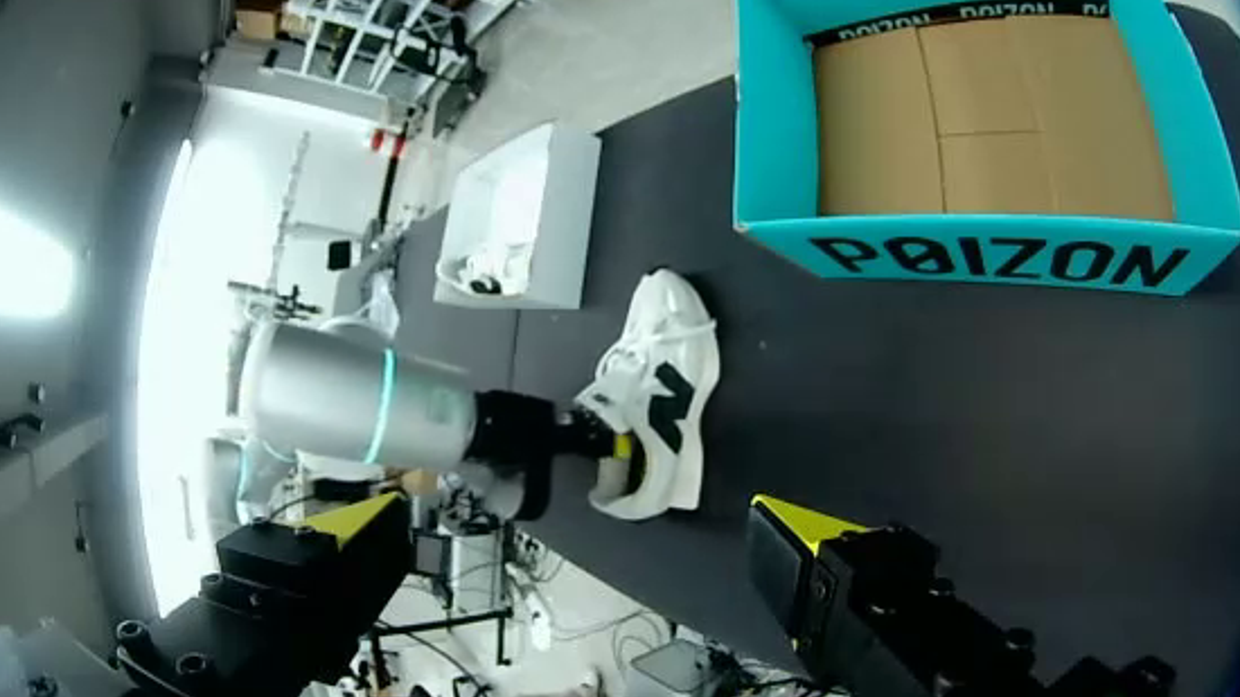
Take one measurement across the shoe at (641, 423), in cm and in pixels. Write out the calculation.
Physical size: about 28.0 cm
Endpoints: (627, 519), (665, 272)
Size in the image = sqrt((665 - 627)^2 + (519 - 272)^2) = 250 px
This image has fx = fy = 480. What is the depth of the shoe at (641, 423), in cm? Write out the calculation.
Distance from the camera = focal length * physical size / size in the image = 480 * 28.0 / 250 = 53.8 cm
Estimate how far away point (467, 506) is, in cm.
238.8
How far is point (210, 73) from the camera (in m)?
3.381
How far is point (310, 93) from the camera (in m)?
4.161
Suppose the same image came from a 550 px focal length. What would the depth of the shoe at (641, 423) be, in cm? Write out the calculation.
Distance from the camera = focal length * physical size / size in the image = 550 * 28.0 / 250 = 61.6 cm
